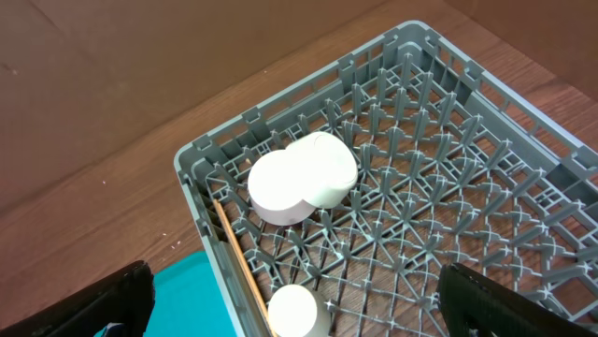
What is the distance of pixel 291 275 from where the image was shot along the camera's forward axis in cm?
46.6

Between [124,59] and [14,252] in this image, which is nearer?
[124,59]

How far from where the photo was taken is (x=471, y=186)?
463mm

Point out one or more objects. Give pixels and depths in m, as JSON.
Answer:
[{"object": "chopsticks", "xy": [241, 262], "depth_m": 0.470}]

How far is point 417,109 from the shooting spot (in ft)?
1.818

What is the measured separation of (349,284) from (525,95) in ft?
1.486

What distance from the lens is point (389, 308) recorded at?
1.382 feet

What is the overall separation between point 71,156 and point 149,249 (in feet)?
0.940

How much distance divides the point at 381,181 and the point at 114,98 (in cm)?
52.4

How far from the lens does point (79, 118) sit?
22.95 inches

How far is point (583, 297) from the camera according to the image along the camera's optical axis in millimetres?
385

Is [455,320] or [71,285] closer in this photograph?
[455,320]

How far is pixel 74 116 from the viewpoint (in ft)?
1.891

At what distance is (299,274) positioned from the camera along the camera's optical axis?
465 mm

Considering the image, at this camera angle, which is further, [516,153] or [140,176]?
[140,176]

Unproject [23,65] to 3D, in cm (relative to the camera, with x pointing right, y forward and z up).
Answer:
(-43.3, 47.6, 16.0)

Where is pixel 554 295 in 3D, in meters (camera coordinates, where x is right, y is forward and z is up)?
(0.336, 0.391, -0.167)

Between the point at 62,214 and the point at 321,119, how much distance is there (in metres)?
0.573
